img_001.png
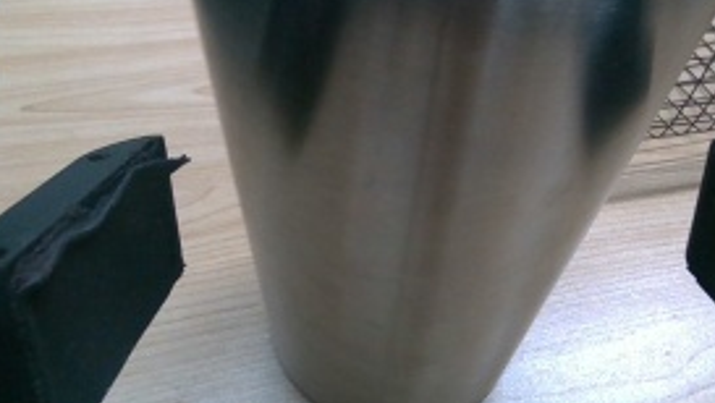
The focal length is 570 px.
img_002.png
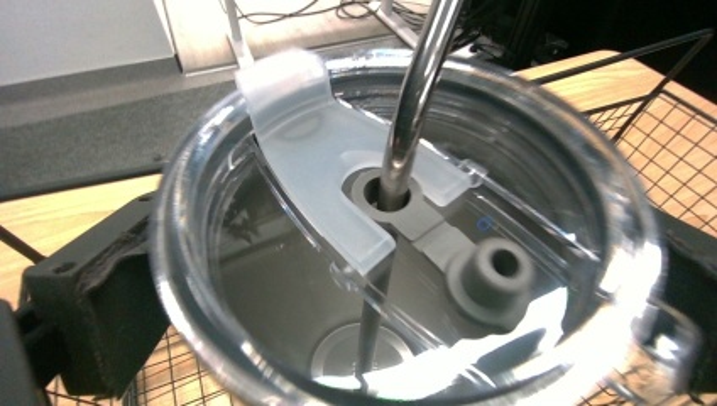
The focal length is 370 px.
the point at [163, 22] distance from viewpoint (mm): 1354
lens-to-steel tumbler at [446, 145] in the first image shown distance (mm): 76
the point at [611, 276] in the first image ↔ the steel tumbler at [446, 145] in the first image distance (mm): 168
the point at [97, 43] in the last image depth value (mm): 1318
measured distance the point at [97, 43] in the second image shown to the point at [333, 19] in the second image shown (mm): 1034
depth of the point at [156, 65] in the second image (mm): 1492
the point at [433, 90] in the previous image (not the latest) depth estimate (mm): 69
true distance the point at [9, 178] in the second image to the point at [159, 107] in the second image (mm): 485
